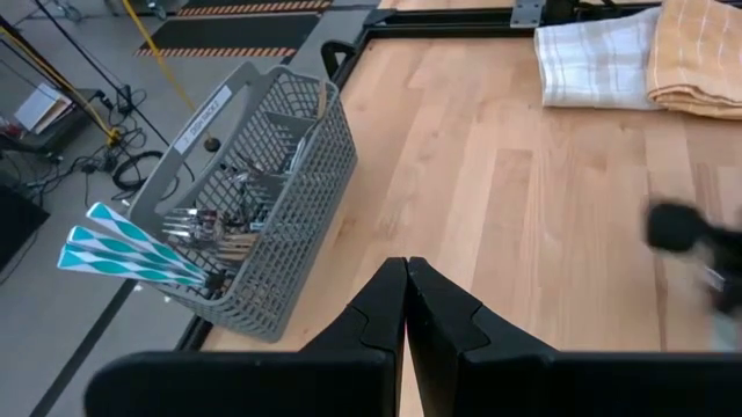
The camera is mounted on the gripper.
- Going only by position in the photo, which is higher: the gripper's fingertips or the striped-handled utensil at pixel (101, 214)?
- the striped-handled utensil at pixel (101, 214)
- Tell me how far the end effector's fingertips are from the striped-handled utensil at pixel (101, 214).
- 29.9 cm
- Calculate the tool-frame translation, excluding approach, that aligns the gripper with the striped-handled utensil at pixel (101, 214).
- left: 23.0 cm, then down: 4.9 cm
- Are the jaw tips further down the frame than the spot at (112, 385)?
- no
